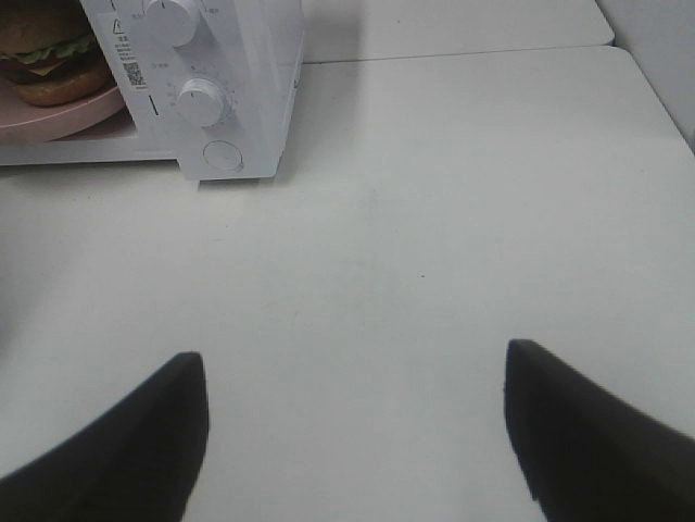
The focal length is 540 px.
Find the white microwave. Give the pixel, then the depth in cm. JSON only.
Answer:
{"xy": [255, 65], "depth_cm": 45.3}

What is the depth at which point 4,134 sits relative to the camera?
48.7 centimetres

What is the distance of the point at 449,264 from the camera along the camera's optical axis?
0.448 metres

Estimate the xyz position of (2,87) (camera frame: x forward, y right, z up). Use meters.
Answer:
(0.533, -0.335, 0.149)

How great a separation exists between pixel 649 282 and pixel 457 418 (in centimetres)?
19.1

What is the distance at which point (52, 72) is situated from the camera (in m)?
0.479

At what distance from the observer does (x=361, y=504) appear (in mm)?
329

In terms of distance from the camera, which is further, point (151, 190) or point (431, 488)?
point (151, 190)

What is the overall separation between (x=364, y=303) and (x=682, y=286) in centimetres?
24.2

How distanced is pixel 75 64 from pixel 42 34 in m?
0.044

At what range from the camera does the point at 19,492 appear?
69mm

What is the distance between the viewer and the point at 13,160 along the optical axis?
1.758 feet

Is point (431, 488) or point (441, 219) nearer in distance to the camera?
point (431, 488)

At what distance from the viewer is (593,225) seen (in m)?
0.466

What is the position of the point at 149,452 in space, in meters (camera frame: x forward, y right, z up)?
(0.088, -0.032, -0.034)

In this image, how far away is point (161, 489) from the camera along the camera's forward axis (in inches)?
3.66

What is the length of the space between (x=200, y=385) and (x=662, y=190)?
49.4 centimetres

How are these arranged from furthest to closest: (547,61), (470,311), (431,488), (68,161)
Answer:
1. (547,61)
2. (68,161)
3. (470,311)
4. (431,488)
